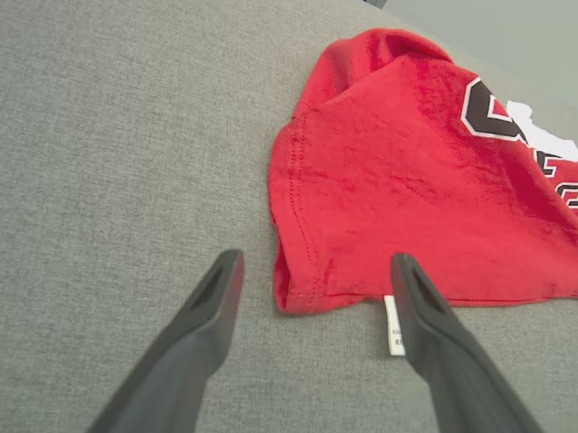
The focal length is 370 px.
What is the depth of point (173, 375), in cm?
6.6
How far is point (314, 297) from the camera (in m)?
0.177
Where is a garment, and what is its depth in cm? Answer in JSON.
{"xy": [407, 171], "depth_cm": 23.8}
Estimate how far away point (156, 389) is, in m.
0.063
